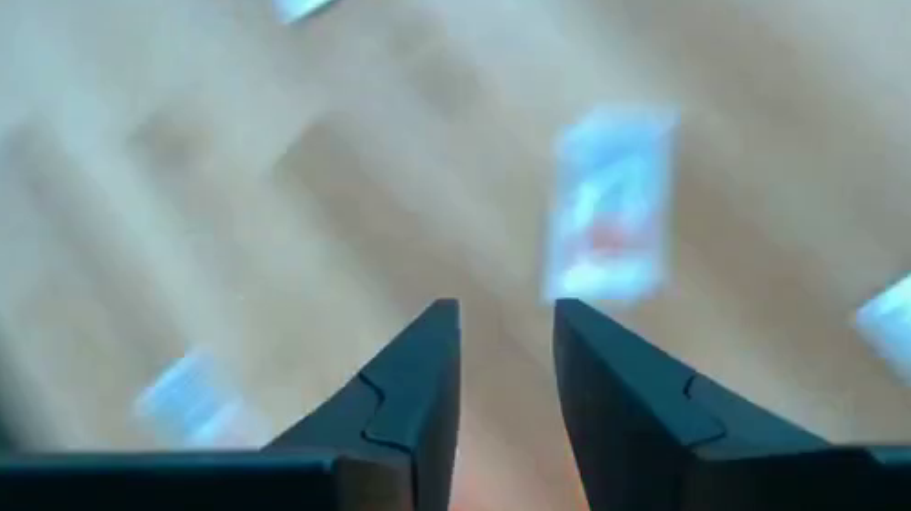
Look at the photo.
To reach the white packet @ (x=616, y=148), how far do I go left or right, up or down, forward or back in millimetres? Return JSON. Positive means right and up and forward.
Answer:
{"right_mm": 47, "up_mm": 5, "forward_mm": 115}
